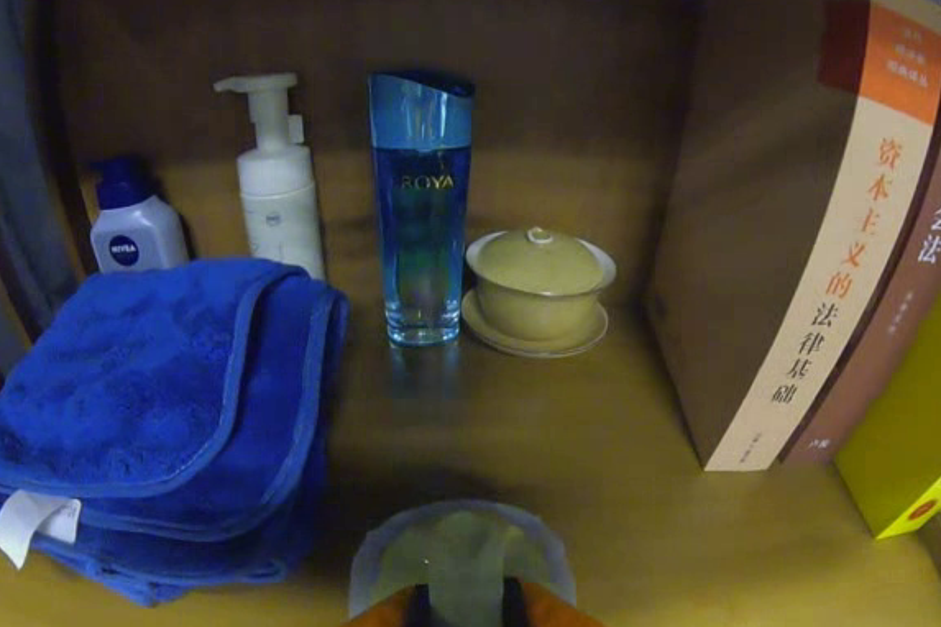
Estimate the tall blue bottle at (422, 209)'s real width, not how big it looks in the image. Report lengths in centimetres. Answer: About 4.9 centimetres across.
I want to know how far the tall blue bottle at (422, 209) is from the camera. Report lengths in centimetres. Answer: Somewhere near 27.7 centimetres.
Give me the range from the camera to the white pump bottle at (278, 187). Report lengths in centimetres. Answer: About 28.7 centimetres from the camera.
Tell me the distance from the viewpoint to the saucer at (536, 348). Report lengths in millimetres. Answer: 320 millimetres or so.
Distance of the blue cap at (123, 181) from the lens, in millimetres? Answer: Depth: 279 millimetres.
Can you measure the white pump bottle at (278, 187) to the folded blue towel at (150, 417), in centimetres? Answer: roughly 17.8 centimetres
